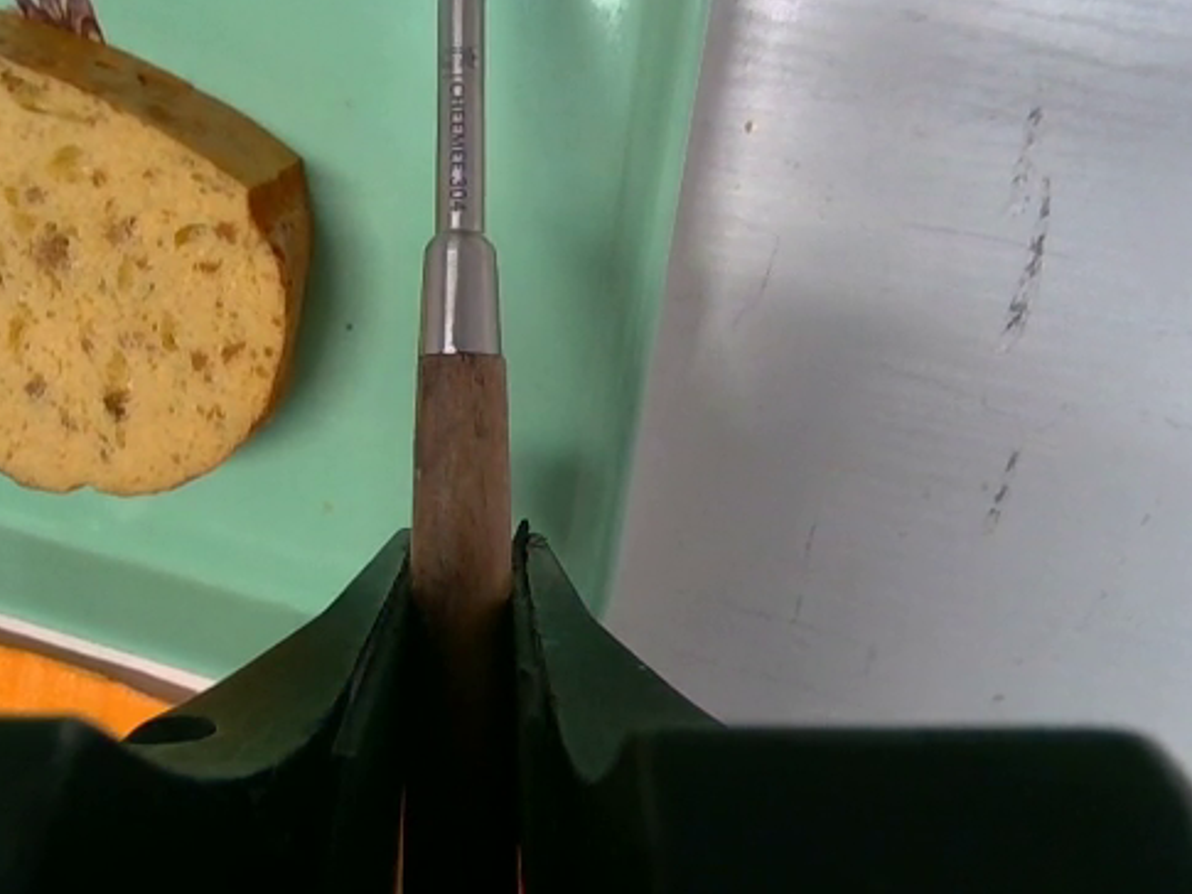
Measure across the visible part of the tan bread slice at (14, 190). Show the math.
True span ≈ 8.2 cm
Opposite edges: (0, 471), (23, 18)
Span in pixels = √((23 − 0)² + (471 − 18)²) = 454 px
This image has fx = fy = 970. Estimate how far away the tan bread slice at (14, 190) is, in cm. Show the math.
Distance from the camera = focal length × true span ÷ span in pixels = 970 × 8.2 ÷ 454 = 17.5 cm
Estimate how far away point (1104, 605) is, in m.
0.16
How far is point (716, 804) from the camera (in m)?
0.03
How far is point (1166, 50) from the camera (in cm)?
12.6
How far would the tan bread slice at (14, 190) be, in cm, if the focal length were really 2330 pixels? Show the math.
Distance from the camera = focal length × true span ÷ span in pixels = 2330 × 8.2 ÷ 454 = 42.1 cm
